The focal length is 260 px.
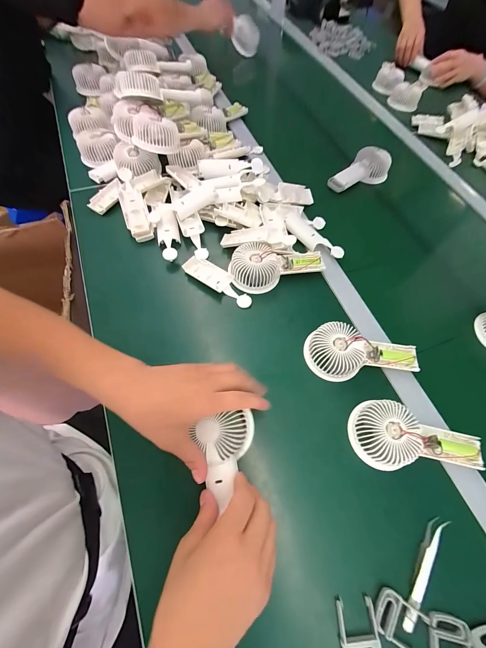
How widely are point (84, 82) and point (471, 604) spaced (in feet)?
4.125

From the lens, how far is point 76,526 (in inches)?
11.20

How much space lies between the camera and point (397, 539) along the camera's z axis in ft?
0.996

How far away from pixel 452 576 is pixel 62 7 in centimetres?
123.9

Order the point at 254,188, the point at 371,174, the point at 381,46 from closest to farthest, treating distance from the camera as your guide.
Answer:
1. the point at 254,188
2. the point at 371,174
3. the point at 381,46

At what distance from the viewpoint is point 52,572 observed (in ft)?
0.771

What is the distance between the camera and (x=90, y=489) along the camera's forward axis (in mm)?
329

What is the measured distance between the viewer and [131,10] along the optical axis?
74.9cm

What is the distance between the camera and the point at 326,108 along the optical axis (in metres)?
0.952

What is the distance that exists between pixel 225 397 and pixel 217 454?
0.224 ft

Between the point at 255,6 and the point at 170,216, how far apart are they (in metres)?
1.509

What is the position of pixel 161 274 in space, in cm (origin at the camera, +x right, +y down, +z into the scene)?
(-14.4, -8.5, 49.0)

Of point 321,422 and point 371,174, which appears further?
point 371,174

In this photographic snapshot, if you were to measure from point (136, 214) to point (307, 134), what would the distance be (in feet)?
2.974

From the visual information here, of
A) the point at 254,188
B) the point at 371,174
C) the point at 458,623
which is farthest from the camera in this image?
the point at 371,174

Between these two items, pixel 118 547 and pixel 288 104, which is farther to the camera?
pixel 288 104

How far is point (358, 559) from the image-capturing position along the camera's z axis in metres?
0.304

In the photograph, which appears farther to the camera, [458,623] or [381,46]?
[381,46]

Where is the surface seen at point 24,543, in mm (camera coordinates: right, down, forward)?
(-187, 192, 224)

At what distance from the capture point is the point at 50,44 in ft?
3.030

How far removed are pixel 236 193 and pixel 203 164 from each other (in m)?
0.123

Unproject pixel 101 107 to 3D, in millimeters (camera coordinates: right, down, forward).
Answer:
(-339, -523, 697)

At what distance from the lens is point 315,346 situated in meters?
0.380
